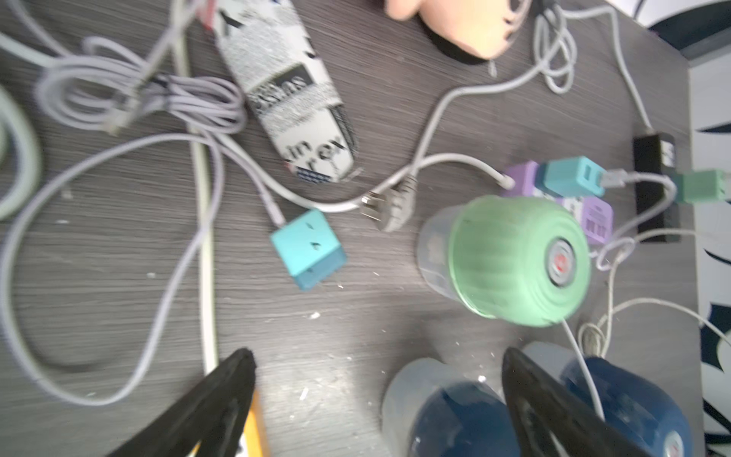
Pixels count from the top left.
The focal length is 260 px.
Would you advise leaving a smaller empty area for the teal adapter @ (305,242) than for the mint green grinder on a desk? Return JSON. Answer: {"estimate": "yes"}
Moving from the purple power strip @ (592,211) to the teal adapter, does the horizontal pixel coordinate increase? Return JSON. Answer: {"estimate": "no"}
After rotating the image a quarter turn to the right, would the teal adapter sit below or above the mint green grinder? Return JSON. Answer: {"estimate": "above"}
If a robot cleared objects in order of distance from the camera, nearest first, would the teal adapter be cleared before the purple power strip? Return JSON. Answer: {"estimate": "yes"}
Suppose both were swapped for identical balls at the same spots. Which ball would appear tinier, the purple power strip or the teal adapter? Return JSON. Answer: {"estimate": "the purple power strip"}
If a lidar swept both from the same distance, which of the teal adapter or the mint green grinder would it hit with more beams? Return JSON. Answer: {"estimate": "the mint green grinder"}
